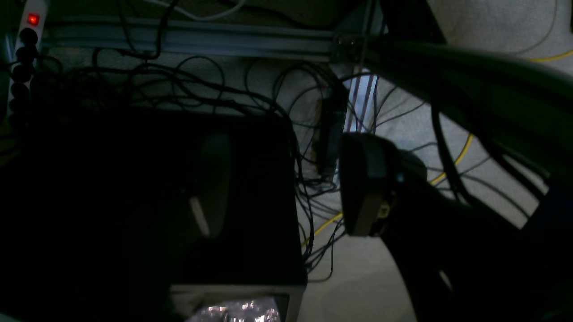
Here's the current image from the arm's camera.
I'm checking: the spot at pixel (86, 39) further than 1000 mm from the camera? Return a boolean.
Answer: false
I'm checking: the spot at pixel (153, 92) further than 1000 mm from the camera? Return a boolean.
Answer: false
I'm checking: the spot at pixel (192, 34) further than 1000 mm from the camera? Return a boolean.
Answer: false
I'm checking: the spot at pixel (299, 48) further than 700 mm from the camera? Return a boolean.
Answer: false
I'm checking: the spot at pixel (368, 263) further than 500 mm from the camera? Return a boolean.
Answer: true
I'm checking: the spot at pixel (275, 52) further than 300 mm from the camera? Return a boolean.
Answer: true
